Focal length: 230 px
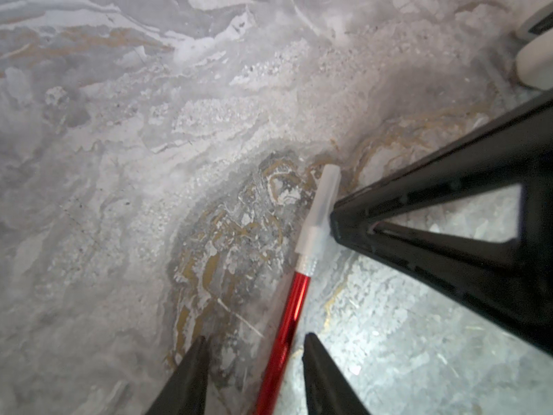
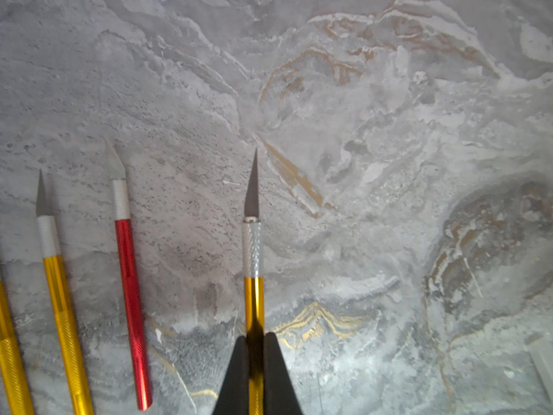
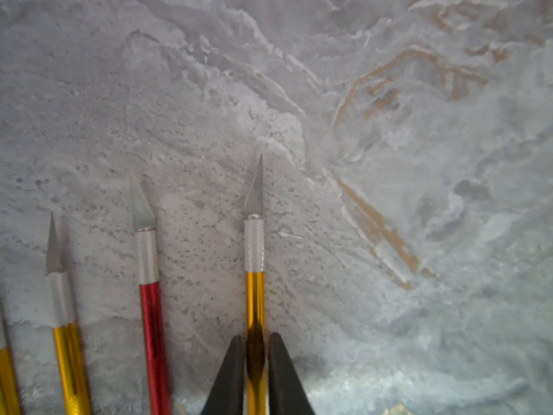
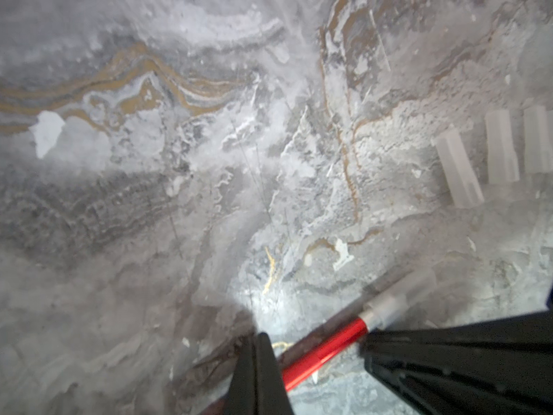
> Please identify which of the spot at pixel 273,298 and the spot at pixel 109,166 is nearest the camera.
spot at pixel 109,166
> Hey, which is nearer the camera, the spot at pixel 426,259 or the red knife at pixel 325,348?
red knife at pixel 325,348
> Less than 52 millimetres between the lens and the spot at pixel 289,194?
nope
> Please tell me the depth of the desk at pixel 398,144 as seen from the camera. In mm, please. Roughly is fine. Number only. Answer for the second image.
151
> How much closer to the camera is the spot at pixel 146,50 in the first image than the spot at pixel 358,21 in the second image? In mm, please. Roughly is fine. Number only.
44
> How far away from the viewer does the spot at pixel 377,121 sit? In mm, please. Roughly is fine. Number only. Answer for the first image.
127
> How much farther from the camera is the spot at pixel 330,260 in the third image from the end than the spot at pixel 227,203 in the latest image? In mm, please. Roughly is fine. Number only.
54
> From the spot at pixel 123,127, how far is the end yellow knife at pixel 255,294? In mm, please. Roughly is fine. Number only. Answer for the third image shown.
86
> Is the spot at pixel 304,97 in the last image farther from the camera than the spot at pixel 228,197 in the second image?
nope
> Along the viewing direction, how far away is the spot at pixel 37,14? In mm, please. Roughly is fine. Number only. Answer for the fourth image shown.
60
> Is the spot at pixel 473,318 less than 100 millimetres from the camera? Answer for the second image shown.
nope
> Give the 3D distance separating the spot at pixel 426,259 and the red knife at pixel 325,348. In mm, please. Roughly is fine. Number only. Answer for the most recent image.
77
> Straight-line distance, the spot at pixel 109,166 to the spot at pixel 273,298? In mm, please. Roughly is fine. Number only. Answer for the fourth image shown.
77
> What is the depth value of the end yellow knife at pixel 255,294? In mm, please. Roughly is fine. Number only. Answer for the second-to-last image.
94
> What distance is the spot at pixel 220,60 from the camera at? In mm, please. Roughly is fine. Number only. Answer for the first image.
112
